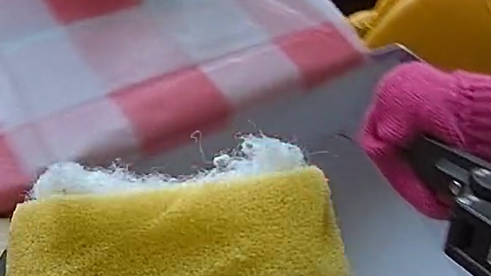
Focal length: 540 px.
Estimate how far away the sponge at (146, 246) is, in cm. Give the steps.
Actual span: about 6.2 cm
Edges: (6, 269), (336, 215)
Span in pixels = sqrt((336 - 6)^2 + (269 - 215)^2) = 334 px
Depth = focal length * actual span / span in pixels = 540 * 6.2 / 334 = 10.0 cm
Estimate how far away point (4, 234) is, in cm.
21.3
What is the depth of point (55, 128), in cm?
25.1
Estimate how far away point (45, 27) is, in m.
0.292
